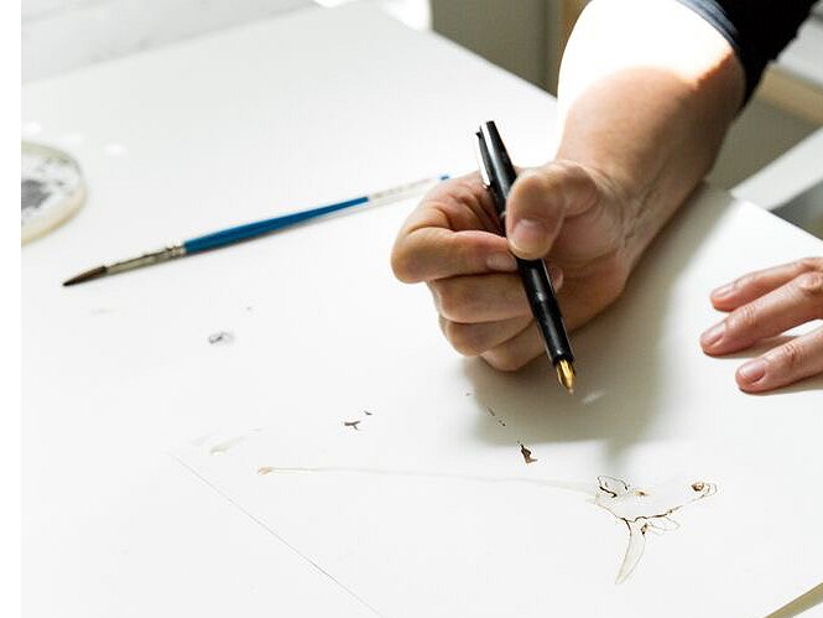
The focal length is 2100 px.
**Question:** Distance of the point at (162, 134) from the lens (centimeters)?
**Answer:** 102.6 cm.

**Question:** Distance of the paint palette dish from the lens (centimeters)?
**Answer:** 96.8 cm.

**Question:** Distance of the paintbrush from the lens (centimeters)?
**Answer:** 94.8 cm.

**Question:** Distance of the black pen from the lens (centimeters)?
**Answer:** 86.9 cm.

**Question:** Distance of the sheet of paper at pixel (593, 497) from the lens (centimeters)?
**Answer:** 80.8 cm.

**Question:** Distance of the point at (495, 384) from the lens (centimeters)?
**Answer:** 87.4 cm.

